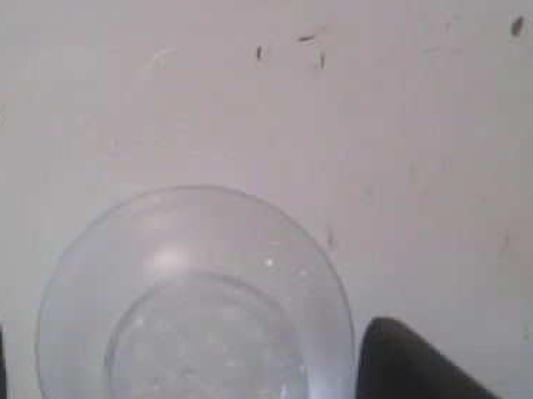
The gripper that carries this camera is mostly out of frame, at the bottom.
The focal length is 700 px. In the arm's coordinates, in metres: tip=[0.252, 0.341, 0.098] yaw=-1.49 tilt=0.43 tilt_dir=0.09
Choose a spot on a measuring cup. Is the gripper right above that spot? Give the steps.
Measuring cup: at (193, 345)
Spot straight below the gripper: (174, 332)
Offset right in the image ≈ 0.006 m
Offset up in the image ≈ -0.003 m
Image right, in the arm's axes = (cos(yaw), sin(yaw)) = (cos(-1.49), sin(-1.49)) = (0.081, -0.997)
Image up, in the arm's axes = (-sin(yaw), cos(yaw)) = (0.997, 0.081)
Move = offset right * image right + offset up * image up = 0.006 * (0.081, -0.997) + (-0.003) * (0.997, 0.081) = (-0.003, -0.006) m
Goal = tip + move = (0.252, 0.341) + (-0.003, -0.006) = (0.249, 0.335) m
Distance to move = sqrt((-0.003)^2 + (-0.006)^2) = 0.007 m
Lined up (within 0.02 m)? 0.007 < 0.02, so yes
